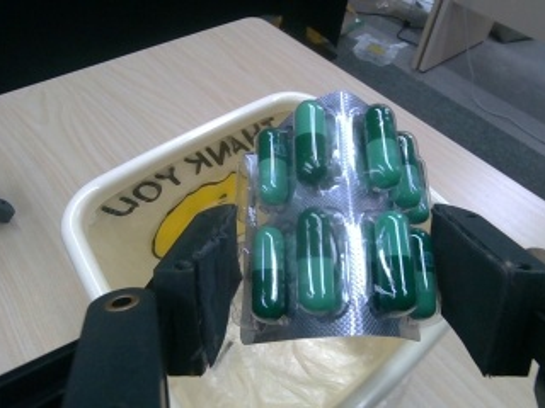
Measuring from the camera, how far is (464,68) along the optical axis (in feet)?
5.63

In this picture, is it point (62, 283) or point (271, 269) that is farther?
point (62, 283)

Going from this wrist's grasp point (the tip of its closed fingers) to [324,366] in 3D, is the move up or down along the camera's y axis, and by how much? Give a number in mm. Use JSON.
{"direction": "down", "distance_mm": 110}

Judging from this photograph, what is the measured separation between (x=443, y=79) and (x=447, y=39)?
0.18 meters

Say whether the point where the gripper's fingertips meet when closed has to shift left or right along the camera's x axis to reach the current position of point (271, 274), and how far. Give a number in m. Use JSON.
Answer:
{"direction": "left", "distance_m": 0.017}

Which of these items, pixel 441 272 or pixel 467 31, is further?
pixel 467 31

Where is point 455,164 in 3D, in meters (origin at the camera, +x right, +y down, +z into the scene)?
(0.211, -0.046, 0.411)

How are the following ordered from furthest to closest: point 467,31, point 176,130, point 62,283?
point 467,31 → point 176,130 → point 62,283

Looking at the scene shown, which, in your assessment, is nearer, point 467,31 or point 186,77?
point 186,77

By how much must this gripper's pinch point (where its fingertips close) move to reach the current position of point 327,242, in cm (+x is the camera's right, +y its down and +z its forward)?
(-0.5, 0.0, -3.1)

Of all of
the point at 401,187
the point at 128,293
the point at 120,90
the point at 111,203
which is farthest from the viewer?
the point at 120,90

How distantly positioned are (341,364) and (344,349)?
11 millimetres

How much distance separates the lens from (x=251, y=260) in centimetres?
8.7

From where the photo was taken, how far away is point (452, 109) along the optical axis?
1524mm

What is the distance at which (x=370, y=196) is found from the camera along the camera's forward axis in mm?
89

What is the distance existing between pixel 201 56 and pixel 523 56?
1.98m

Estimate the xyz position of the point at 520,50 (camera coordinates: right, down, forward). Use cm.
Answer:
(130.9, -81.4, 185.2)

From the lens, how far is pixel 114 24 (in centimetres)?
86.4

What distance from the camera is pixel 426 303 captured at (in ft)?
0.27

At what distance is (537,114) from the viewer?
59.97 inches

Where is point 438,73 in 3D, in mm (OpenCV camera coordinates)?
(781, -612, 1681)

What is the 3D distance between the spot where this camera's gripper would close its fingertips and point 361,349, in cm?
19.3

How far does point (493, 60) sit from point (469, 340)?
2.15 m

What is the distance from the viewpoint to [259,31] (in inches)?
22.54

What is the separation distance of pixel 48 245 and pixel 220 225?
312 mm

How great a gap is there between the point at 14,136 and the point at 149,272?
283mm

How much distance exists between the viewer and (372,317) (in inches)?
3.07
